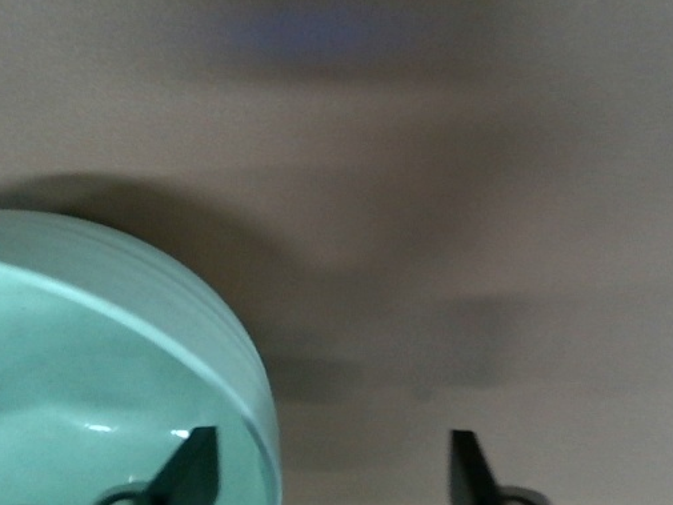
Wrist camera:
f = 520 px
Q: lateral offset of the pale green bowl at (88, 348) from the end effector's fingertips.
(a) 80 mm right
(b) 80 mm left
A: (b)
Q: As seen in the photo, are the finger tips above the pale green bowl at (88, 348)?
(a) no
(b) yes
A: (a)
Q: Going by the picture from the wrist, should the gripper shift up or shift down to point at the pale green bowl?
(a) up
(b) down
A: (a)
